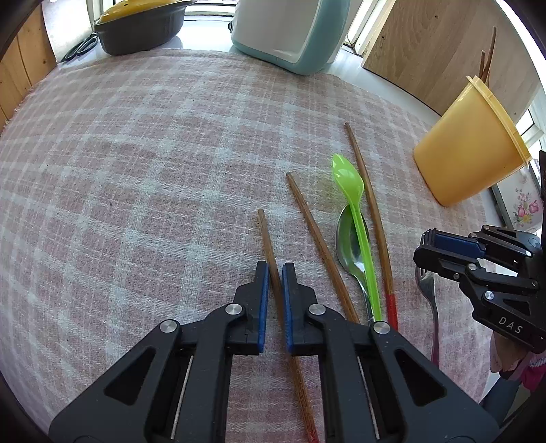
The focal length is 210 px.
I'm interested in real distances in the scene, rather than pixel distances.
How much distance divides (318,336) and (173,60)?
317 mm

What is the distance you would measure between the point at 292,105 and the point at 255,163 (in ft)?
0.301

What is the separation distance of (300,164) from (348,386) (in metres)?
0.156

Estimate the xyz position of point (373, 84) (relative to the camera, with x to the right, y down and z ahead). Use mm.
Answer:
(176, -231, 289)

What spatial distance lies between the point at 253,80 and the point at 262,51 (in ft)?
0.196

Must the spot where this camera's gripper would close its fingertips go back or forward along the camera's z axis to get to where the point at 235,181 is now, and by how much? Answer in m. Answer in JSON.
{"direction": "forward", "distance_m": 0.019}

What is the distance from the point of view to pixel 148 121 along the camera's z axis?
0.153 meters

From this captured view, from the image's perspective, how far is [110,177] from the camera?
0.126 metres

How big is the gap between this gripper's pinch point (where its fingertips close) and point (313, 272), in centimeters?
2.8

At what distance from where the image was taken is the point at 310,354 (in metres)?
0.067

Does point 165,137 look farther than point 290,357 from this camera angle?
Yes

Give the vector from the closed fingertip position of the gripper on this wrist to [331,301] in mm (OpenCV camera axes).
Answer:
(40, 24, 1)

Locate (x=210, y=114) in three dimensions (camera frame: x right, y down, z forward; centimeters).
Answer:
(-5.7, -9.2, 17.0)

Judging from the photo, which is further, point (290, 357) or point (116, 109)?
point (116, 109)

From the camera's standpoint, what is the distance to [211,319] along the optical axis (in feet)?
0.235

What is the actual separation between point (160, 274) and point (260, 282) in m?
0.066

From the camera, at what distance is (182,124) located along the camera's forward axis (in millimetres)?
159

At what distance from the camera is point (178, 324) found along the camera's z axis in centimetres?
6.6

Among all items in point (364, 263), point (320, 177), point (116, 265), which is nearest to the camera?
point (116, 265)

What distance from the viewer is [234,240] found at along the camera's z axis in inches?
5.26

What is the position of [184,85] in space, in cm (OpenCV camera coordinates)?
(-9.6, -14.0, 18.0)

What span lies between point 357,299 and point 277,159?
124 millimetres

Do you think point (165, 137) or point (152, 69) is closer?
point (165, 137)

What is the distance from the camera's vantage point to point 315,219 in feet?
0.501

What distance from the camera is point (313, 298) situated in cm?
9.0

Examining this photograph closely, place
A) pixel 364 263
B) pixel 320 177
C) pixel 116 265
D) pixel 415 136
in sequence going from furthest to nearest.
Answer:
pixel 415 136, pixel 320 177, pixel 364 263, pixel 116 265

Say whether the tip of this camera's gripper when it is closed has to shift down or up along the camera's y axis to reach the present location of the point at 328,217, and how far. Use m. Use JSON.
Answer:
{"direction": "up", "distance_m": 0.033}
